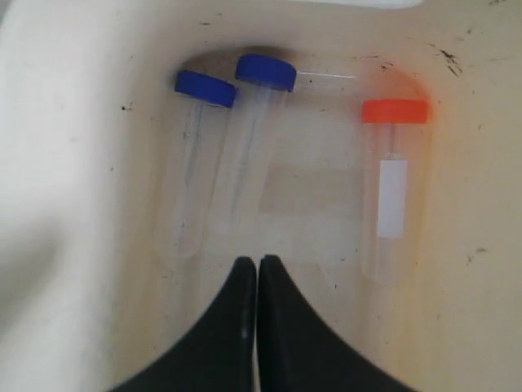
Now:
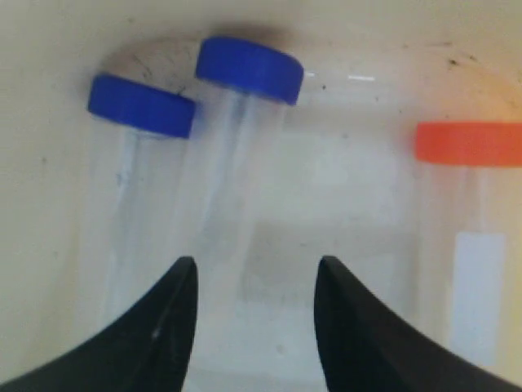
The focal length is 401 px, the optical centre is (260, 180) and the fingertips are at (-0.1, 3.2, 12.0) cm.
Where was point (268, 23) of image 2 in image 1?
[277, 44]
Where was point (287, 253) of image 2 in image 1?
[287, 182]
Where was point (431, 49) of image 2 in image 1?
[369, 59]
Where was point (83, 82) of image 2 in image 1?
[173, 75]
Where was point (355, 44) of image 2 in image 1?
[327, 56]
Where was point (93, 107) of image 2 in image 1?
[178, 89]
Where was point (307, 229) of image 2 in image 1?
[299, 166]
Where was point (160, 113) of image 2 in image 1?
[217, 91]
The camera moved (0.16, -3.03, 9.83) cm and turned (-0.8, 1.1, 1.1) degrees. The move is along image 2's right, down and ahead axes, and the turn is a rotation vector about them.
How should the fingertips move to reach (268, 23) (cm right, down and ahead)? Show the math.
Match in image 1: (277, 44)
Lens distortion: small
With the camera's turn undone = (277, 44) rotated by (0.8, -1.1, -1.1) degrees = (267, 38)
Shift in y = 38 - 23 = 15 px
Pixels from centre = 38 - 180 = -142 px
Depth = (focal length · move down - pixels from centre · move ahead) / shift = (401 · (-3.03) - (-142) · 9.83) / 15 = (-1215.03 - (-1395.86)) / 15 = 180.83 / 15 = 12.1 cm
Right of the camera = (x - centre x) · depth / focal length = (268 - 260) · 12.1 / 401 = 0.2 cm
Down from the camera = (y - centre y) · depth / focal length = (23 - 180) · 12.1 / 401 = -4.7 cm
From the fingertips = (right, down, depth) - fingertips = (0.2, -4.7, 12.1) - (-0.1, 3.2, 12.0) = (0.3, -7.9, 0.1) cm
Is that point where the fingertips would close? no
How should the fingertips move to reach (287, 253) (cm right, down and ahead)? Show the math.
Match in image 1: (287, 182)
Lens distortion: small
With the camera's turn undone = (287, 182) rotated by (0.8, -1.1, -1.1) degrees = (279, 176)
Shift in y = 176 - 253 = -77 px
Pixels from centre = 176 - 180 = -4 px
Depth = (focal length · move down - pixels from centre · move ahead) / shift = (401 · (-3.03) - (-4) · 9.83) / (-77) = (-1215.03 - (-39.32)) / (-77) = -1175.71 / (-77) = 15.3 cm
Right of the camera = (x - centre x) · depth / focal length = (287 - 260) · 15.3 / 401 = 1.0 cm
Down from the camera = (y - centre y) · depth / focal length = (253 - 180) · 15.3 / 401 = 2.8 cm
From the fingertips = (right, down, depth) - fingertips = (1.0, 2.8, 15.3) - (-0.1, 3.2, 12.0) = (1.1, -0.4, 3.3) cm
Is that point where the fingertips would close? no
